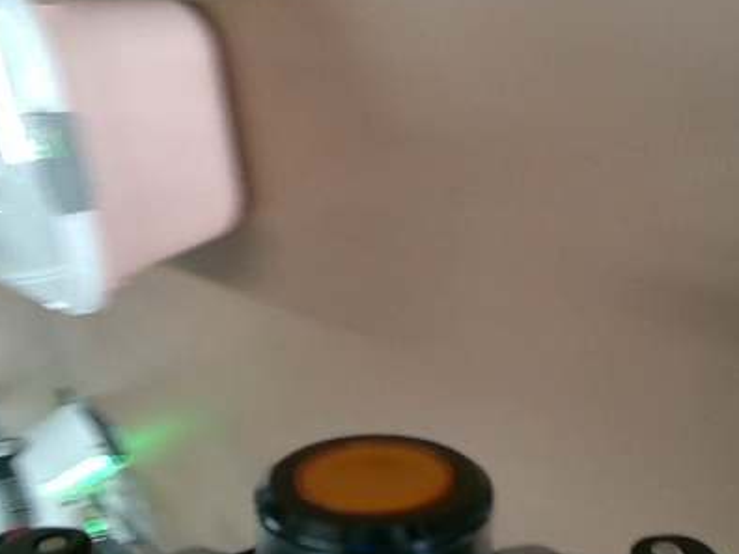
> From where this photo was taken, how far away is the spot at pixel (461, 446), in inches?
20.3 in
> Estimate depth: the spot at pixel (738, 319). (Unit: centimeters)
33.2 cm
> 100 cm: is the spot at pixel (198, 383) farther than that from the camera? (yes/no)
No
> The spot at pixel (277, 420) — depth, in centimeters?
70.8 cm
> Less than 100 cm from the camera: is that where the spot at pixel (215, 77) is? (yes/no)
Yes
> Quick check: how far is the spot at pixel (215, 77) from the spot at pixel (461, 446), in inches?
13.3 in
